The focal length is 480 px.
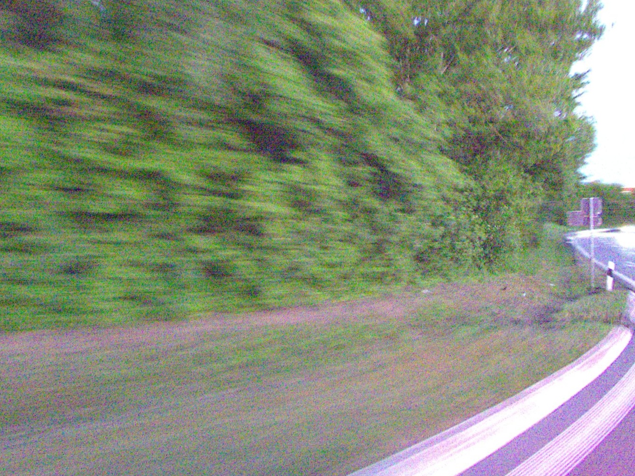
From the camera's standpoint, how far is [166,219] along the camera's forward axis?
23.7 feet

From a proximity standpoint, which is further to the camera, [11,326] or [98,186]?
[98,186]

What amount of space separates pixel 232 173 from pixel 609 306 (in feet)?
27.8

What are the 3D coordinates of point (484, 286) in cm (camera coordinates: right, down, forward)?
(455, 127, 1286)

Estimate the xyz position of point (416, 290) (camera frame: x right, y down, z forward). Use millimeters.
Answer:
(2287, 1162, 10925)

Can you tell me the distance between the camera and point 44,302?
230 inches

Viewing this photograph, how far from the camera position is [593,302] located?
448 inches

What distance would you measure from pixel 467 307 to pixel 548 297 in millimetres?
5138

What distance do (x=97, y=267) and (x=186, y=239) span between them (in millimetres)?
1315

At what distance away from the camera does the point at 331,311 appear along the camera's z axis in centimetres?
835

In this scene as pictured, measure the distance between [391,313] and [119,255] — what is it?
478cm

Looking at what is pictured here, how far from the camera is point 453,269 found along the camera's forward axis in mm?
13682

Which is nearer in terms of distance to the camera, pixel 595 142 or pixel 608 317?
pixel 608 317

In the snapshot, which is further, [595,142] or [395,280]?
[595,142]

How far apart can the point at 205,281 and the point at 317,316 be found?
6.29 feet

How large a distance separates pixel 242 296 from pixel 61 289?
2659 mm

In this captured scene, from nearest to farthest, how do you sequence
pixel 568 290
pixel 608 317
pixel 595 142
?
pixel 608 317
pixel 568 290
pixel 595 142

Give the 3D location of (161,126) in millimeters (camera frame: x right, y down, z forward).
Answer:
(-2287, -1581, 7135)

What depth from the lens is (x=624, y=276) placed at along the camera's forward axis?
1948cm

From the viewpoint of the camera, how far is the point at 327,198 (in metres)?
8.85

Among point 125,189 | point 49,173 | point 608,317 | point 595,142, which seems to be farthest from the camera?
point 595,142

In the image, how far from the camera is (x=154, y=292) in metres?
7.00

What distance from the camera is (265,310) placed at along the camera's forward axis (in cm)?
785
